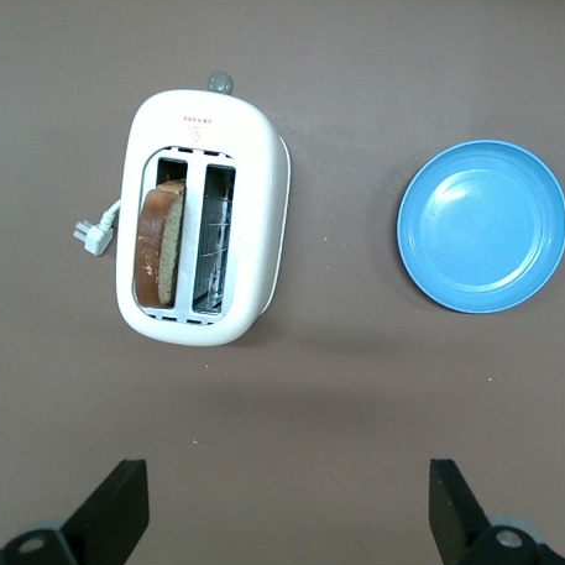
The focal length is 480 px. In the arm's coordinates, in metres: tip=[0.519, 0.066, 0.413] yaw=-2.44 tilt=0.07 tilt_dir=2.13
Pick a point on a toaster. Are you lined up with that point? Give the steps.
Toaster: at (208, 158)
Where the gripper would land: (315, 284)
Offset right in the picture ≈ -0.084 m
Offset up in the picture ≈ 0.133 m
Picture right, in the arm's axes = (cos(yaw), sin(yaw)) = (cos(-2.44), sin(-2.44)) = (-0.764, -0.645)
Picture up, in the arm's axes = (-sin(yaw), cos(yaw)) = (0.645, -0.764)
Move = offset right × picture right + offset up × picture up = -0.084 × (-0.764, -0.645) + 0.133 × (0.645, -0.764) = (0.150, -0.047) m
Target = tip + move = (0.519, 0.066) + (0.150, -0.047) = (0.669, 0.019) m
Length of the move = √(0.150² + (-0.047)²) = 0.157 m
Lined up (within 0.02 m)? 0.157 ≥ 0.02, so no
